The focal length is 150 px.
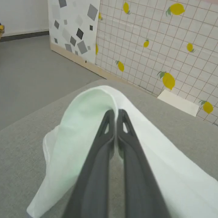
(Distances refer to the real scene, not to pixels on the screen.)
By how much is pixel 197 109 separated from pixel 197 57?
0.281m

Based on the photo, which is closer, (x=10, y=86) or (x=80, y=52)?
(x=10, y=86)

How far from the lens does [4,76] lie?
3.352ft

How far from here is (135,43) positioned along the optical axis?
0.890m

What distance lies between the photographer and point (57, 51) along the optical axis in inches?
53.40

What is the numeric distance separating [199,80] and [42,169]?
2.762 ft

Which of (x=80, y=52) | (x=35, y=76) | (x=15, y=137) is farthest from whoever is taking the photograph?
(x=80, y=52)

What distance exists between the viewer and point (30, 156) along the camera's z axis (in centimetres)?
24.6

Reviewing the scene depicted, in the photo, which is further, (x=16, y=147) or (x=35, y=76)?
(x=35, y=76)

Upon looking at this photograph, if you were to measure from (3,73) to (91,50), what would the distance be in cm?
65.6

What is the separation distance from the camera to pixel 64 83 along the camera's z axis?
3.512ft

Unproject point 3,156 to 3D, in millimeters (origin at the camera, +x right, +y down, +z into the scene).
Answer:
(-174, 79, 245)

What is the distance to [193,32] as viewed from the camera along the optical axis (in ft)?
2.274

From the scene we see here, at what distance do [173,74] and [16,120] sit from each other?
896mm

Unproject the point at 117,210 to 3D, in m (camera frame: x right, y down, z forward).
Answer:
(0.012, 0.134, 0.198)

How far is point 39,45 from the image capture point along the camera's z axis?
1.489 m

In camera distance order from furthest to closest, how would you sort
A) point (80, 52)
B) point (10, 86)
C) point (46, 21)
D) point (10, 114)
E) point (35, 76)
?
point (46, 21) → point (80, 52) → point (35, 76) → point (10, 86) → point (10, 114)

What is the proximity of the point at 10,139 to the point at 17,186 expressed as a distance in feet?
0.318

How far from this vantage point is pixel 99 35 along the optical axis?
1017mm

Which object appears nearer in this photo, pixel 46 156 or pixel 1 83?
pixel 46 156

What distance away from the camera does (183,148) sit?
293mm

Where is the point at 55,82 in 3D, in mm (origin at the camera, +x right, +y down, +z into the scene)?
(-390, -198, 1069)

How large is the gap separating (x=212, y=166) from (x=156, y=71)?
2.374 ft
